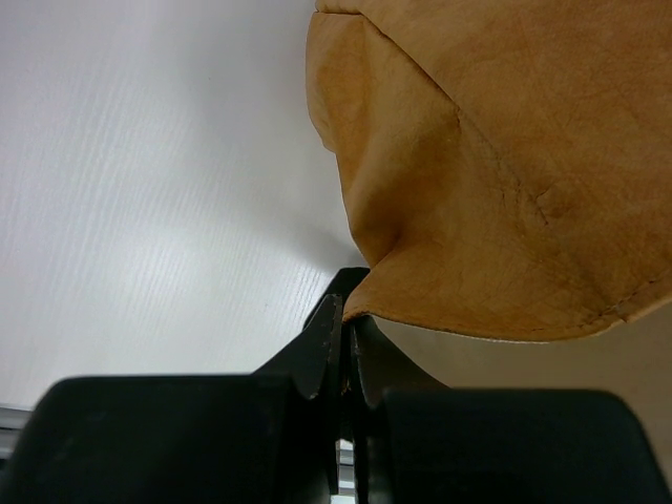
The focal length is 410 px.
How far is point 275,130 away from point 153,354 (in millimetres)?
198

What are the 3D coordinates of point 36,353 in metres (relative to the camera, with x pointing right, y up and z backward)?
(-0.221, -0.072, -0.304)

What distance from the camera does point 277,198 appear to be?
0.318 meters

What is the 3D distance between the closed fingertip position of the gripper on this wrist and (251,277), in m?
0.194

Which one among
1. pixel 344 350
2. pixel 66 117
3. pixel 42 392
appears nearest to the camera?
pixel 344 350

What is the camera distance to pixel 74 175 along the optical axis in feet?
0.911

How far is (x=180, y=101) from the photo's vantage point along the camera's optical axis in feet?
0.926

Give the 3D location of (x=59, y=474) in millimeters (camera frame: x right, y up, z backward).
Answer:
(-21, -17, -32)

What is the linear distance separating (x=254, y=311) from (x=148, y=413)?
31.1 centimetres

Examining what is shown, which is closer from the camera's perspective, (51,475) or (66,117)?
(51,475)

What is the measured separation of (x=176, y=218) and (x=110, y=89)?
94 mm

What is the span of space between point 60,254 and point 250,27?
8.08 inches

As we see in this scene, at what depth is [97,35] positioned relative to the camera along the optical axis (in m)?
0.260

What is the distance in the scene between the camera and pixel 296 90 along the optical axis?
0.300 m

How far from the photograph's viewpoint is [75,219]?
285mm

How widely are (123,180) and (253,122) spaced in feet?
0.324

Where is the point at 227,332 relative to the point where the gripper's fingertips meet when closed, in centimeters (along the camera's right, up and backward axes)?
(-9.0, -4.4, -18.9)

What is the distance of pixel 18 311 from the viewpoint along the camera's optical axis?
293 mm

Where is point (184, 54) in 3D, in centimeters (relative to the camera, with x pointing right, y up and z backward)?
(-10.2, 13.4, -27.5)

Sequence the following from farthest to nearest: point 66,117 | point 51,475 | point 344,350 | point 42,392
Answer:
point 42,392, point 66,117, point 344,350, point 51,475

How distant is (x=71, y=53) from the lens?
0.259m

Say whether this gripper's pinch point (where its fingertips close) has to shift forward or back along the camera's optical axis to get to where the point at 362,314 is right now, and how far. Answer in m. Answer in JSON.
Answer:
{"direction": "back", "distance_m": 0.030}

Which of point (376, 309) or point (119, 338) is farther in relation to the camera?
point (119, 338)

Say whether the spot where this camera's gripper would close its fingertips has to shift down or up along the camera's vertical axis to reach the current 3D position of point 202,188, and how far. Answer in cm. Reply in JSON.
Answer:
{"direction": "up", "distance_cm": 6.7}

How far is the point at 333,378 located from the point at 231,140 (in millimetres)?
252

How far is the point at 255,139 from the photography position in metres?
0.302
